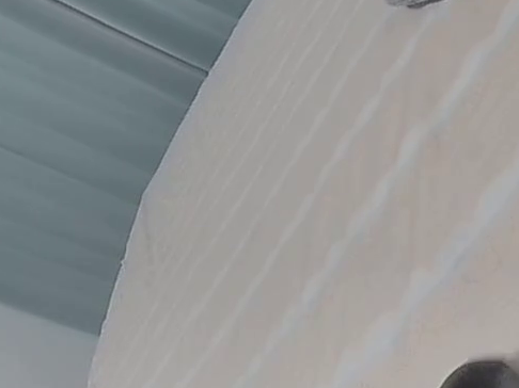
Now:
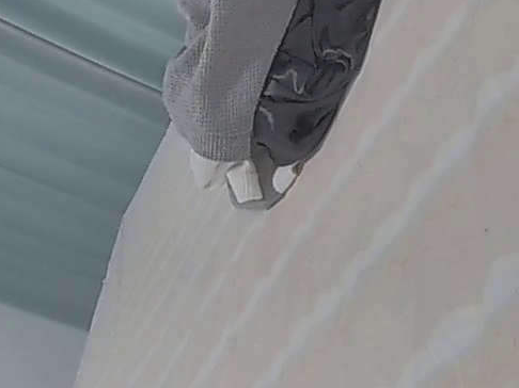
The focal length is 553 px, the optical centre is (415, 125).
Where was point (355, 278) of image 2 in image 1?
out of view
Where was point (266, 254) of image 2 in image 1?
[475, 21]
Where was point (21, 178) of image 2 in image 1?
[30, 163]
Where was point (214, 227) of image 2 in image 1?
[330, 84]
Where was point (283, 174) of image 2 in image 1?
out of view
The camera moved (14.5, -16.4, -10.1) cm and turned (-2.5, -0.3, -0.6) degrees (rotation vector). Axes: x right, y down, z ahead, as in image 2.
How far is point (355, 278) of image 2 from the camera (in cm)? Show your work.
In image 1: out of view, so can't triangulate
Estimated depth: about 27.2 cm
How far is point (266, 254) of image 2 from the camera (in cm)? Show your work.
In image 1: (475, 21)
Lens distortion: small
Without the rotation = (475, 21) rotated by (2.5, 0.3, 0.6) degrees = (480, -4)
Shift in y = -4 - 254 = -258 px
Pixels from centre = -4 - 125 = -129 px
Depth = (focal length * move down - pixels from centre * move ahead) / shift = (553 * (-16.4) - (-129) * (-10.1)) / (-258) = (-9069.2 - 1302.9) / (-258) = -10372.1 / (-258) = 40.2 cm
